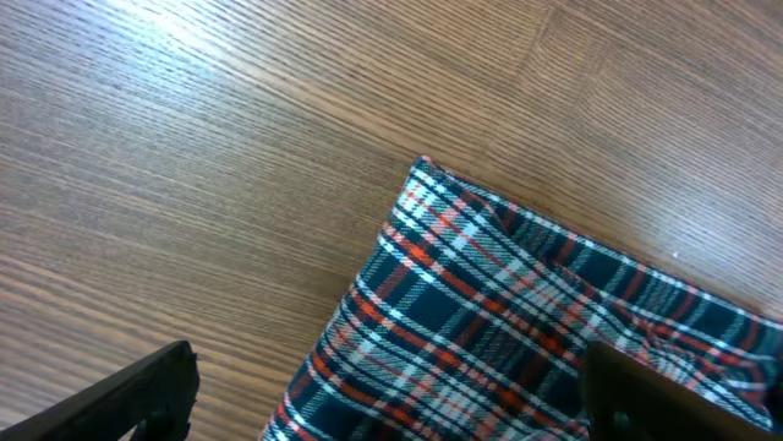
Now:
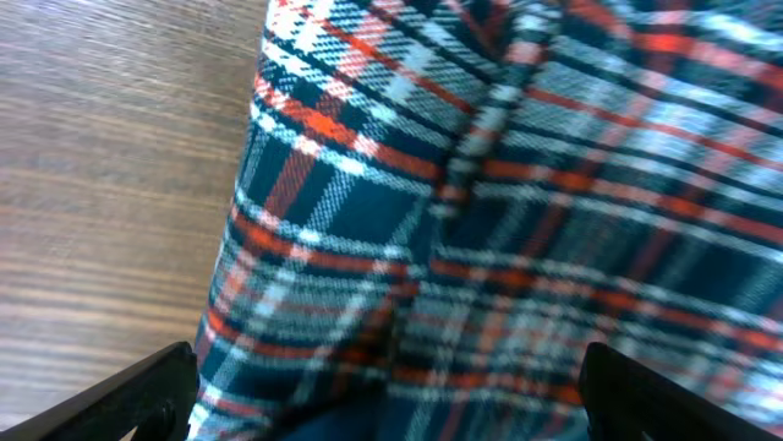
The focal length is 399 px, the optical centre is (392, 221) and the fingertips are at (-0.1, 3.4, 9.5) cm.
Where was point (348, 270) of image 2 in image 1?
[411, 342]
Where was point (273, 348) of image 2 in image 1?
[351, 390]
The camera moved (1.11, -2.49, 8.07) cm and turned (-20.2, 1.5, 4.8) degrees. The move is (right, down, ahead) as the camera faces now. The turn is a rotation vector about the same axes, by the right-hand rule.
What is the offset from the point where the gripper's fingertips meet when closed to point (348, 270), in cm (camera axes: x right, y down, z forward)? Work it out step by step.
In image 1: (411, 342)
Lens distortion: small
Without the rotation = (411, 342) rotated by (20.2, -1.5, -4.8) degrees = (404, 196)
Disparity in y = 196 - 270 = -74 px
Pixels from centre = 196 - 221 = -25 px
Depth = (focal length * move down - pixels from centre * move ahead) / disparity = (399 * (-2.49) - (-25) * 8.07) / (-74) = (-993.51 - (-201.75)) / (-74) = -791.76 / (-74) = 10.7 cm
Right of the camera = (x - centre x) * depth / focal length = (348 - 392) * 10.7 / 399 = -1.2 cm
Down from the camera = (y - centre y) * depth / focal length = (270 - 221) * 10.7 / 399 = 1.3 cm
From the fingertips = (right, down, depth) - fingertips = (-1.2, 1.3, 10.7) - (-0.1, 3.4, 9.5) = (-1.1, -2.1, 1.2) cm
If I closed now, would that point be between the fingertips? no
